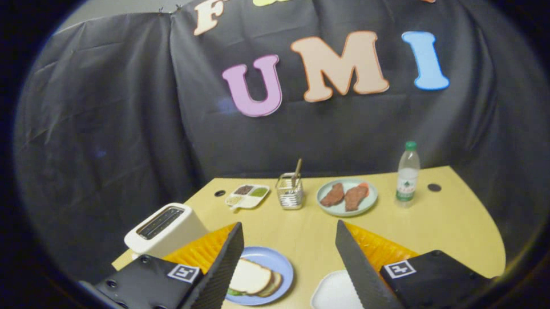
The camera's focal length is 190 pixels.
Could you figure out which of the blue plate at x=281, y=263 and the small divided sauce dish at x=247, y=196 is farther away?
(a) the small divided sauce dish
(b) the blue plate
a
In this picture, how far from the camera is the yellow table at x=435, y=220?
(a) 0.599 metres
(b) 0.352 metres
b
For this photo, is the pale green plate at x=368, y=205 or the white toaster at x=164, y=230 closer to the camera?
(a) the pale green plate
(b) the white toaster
b
